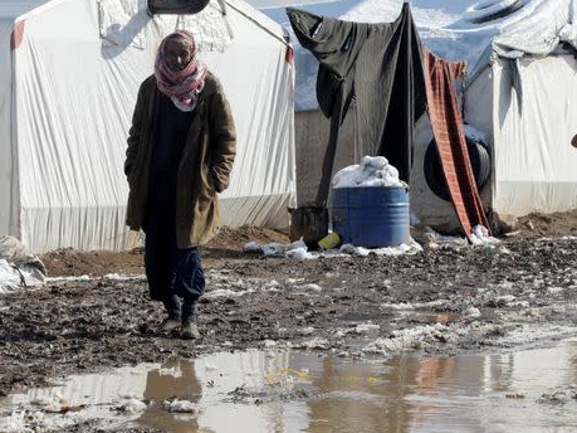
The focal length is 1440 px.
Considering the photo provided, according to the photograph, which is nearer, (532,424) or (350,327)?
(532,424)

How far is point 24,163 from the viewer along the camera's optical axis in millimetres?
13654

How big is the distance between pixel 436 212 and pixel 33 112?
6583mm

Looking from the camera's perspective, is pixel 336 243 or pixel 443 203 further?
pixel 443 203

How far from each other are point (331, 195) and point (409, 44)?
8.26ft

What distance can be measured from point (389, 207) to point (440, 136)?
2553mm

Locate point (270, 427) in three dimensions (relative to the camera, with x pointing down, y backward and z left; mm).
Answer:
(867, -5949, 72)

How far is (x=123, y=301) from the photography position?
10509 millimetres

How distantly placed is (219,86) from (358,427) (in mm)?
3116

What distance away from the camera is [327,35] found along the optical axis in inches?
637

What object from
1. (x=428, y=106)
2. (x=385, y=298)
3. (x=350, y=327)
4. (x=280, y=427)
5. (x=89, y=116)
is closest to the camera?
(x=280, y=427)

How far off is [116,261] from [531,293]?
4678 millimetres

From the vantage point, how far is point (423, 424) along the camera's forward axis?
237 inches

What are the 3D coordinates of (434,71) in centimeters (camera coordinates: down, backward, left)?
(-180, -1778, -181)

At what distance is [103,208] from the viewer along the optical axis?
1473 centimetres

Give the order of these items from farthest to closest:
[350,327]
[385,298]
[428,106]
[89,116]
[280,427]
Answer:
[428,106] → [89,116] → [385,298] → [350,327] → [280,427]

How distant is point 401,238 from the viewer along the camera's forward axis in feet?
50.7

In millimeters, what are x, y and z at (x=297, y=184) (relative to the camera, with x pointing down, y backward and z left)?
(-422, -18950, -116)

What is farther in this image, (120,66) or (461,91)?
(461,91)

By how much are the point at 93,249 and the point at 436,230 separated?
5661mm

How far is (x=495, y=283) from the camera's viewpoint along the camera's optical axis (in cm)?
1206

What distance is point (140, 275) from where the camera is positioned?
511 inches

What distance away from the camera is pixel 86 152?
1452cm
